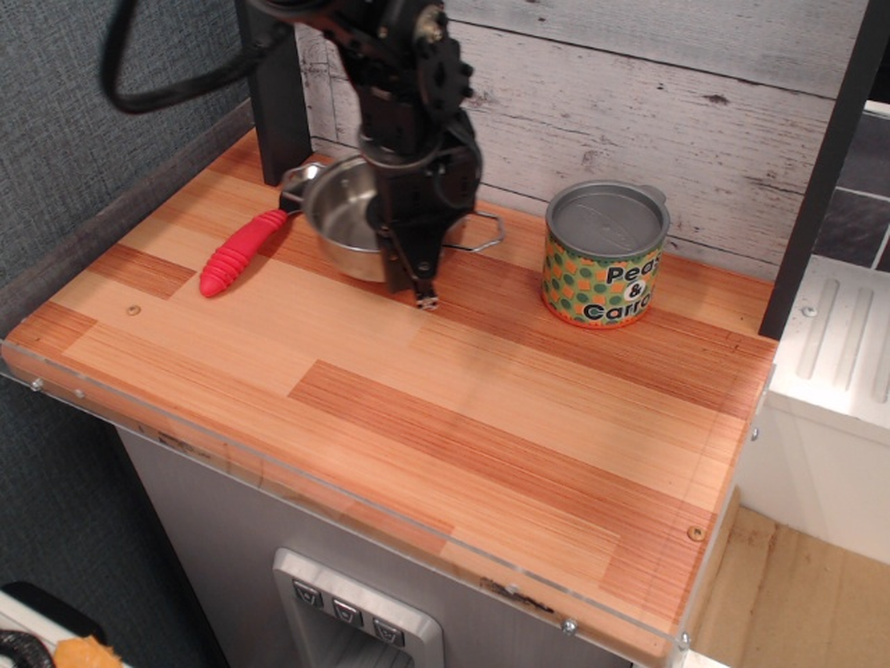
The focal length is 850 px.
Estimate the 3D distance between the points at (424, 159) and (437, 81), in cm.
4.3
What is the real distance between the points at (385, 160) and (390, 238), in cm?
6.0
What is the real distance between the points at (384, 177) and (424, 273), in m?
0.049
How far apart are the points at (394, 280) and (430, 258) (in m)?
0.047
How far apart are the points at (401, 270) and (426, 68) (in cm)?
13.3
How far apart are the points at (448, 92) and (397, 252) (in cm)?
9.5
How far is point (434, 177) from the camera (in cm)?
40.4
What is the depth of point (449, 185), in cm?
41.1
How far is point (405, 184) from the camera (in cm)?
40.3
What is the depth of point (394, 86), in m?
0.363
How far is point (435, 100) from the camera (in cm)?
35.9
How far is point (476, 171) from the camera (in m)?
0.408
